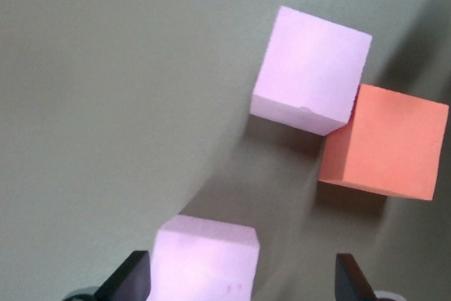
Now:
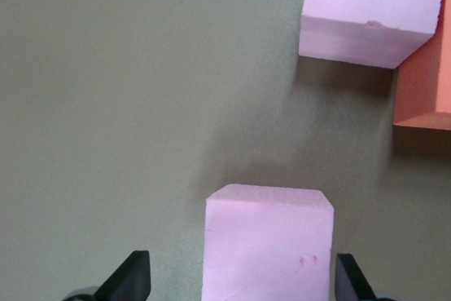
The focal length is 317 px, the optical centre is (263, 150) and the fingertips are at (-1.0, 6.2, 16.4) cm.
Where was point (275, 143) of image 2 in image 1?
[221, 183]
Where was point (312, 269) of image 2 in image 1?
[237, 295]
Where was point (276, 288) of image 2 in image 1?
out of view
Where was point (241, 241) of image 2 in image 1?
[182, 267]
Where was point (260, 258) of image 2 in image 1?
[195, 282]
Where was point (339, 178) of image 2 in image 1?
[270, 218]
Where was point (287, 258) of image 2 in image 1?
[218, 285]
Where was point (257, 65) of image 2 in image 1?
[214, 116]
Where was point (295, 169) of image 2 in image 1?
[235, 207]
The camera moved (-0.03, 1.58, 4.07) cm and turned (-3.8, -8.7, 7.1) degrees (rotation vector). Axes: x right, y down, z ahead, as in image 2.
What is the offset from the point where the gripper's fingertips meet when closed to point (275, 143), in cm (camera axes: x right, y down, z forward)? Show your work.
Same point in image 1: (221, 183)
Lens distortion: small
Corrected for the turn = (221, 183) rotated by (3.8, 8.7, -7.1) degrees = (272, 164)
Shift in y = 164 − 143 = 21 px
Pixels from centre = 164 − 150 = 14 px
Depth = (focal length × move down − pixels from centre × move ahead) / shift = (317 × 1.58 − 14 × 4.07) / 21 = (500.86 − 56.98) / 21 = 443.88 / 21 = 21.1 cm
Right of the camera = (x − centre x) × depth / focal length = (275 − 263) × 21.1 / 317 = 0.8 cm
Down from the camera = (y − centre y) × depth / focal length = (143 − 150) × 21.1 / 317 = -0.5 cm
Offset = (right, down, depth) − fingertips = (0.8, -0.5, 21.1) − (-1.0, 6.2, 16.4) = (1.8, -6.7, 4.7) cm
Between the fingers? no
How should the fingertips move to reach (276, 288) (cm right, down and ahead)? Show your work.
Same point in image 1: out of view, so can't triangulate
Estimated depth ≈ 14.6 cm
Right of the camera = (x − centre x) × depth / focal length = (276 − 263) × 14.6 / 317 = 0.6 cm
Down from the camera = (y − centre y) × depth / focal length = (288 − 150) × 14.6 / 317 = 6.4 cm
Offset = (right, down, depth) − fingertips = (0.6, 6.4, 14.6) − (-1.0, 6.2, 16.4) = (1.6, 0.2, -1.8) cm
Between the fingers? yes
